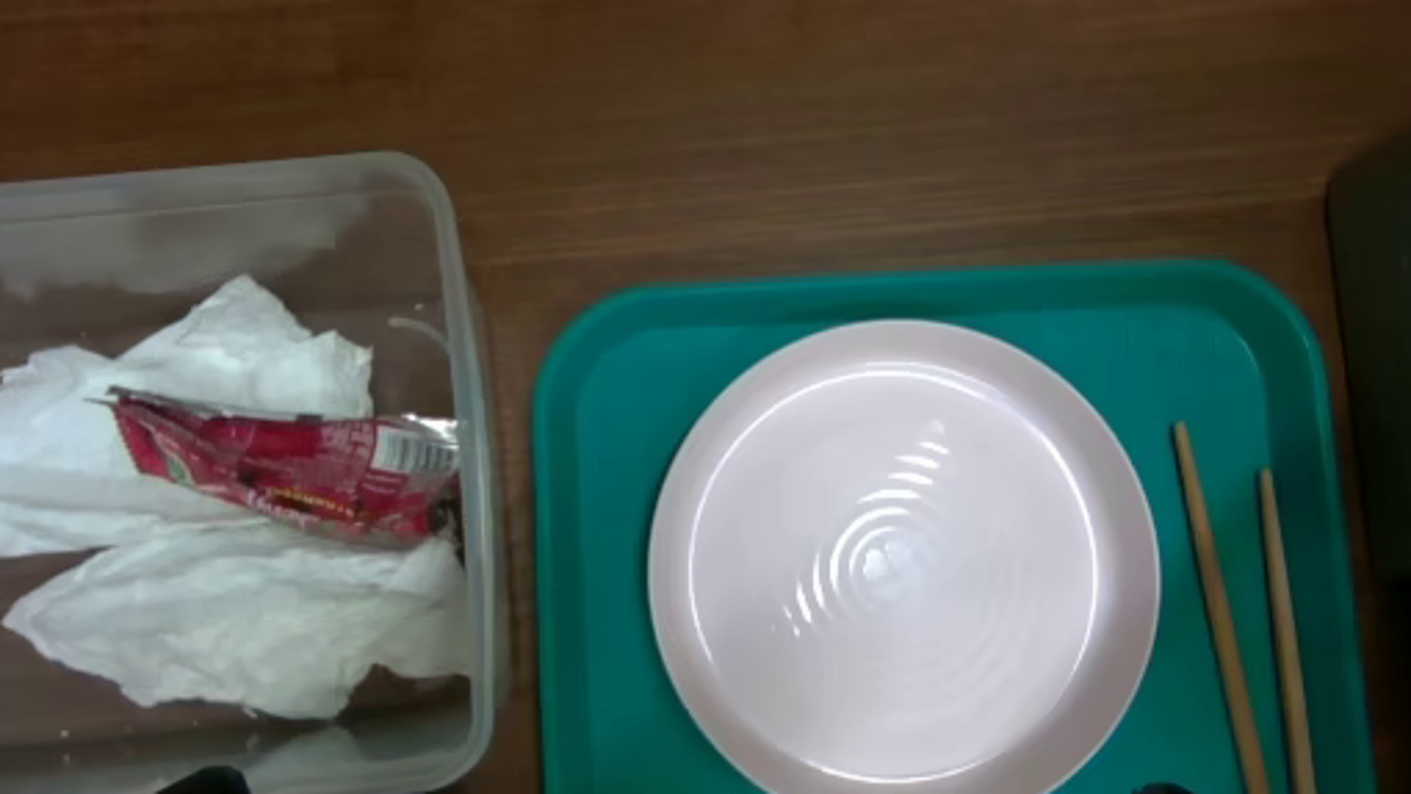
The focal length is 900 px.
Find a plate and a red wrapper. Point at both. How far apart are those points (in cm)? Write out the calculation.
Plate: at (906, 571), depth ≈ 34.7 cm
Red wrapper: at (347, 479), depth ≈ 31.9 cm
Difference across the image ≈ 20.8 cm
Depth difference = 34.7 - 31.9 = 2.8 cm
Total distance = √(difference across the image² + depth difference²) = √(20.8² + 2.8²) = 21.0 cm
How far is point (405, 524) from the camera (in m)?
0.315
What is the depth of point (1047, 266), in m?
0.351
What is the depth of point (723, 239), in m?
0.367
